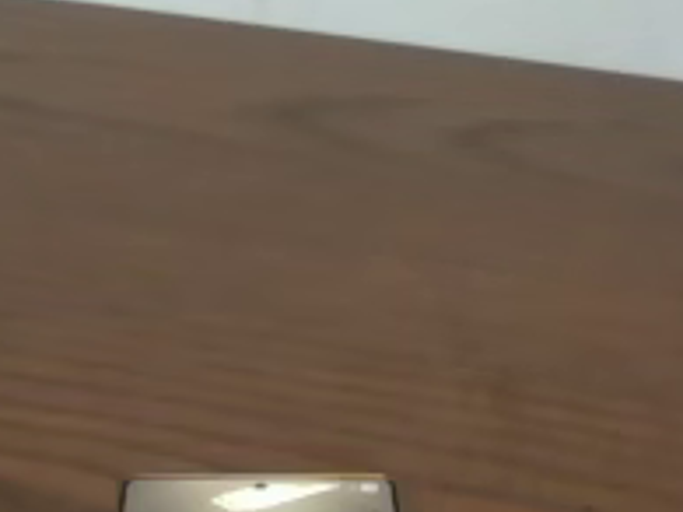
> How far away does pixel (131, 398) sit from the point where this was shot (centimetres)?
36.2 cm
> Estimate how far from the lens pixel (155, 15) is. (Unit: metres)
0.608 m
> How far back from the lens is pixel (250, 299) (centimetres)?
41.2 cm
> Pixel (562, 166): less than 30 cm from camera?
no
